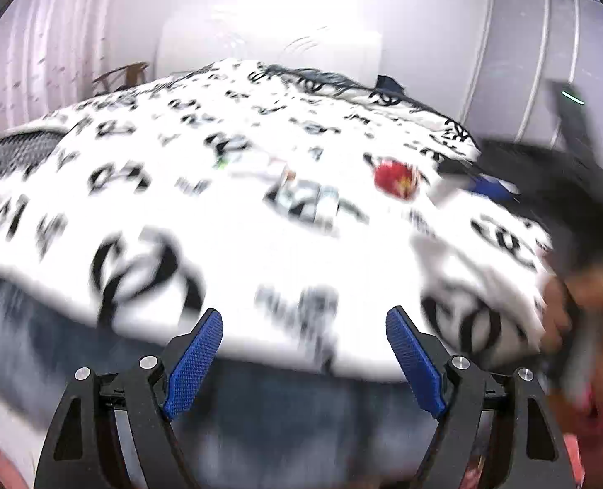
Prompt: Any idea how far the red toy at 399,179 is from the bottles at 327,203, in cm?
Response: 11.2cm.

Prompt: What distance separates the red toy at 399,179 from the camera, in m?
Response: 0.311m.

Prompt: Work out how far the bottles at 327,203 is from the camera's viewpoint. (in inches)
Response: 11.0in.

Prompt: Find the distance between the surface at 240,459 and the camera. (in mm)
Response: 101mm.

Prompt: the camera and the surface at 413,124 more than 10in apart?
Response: Yes.

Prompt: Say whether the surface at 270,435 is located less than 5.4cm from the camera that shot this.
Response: No.

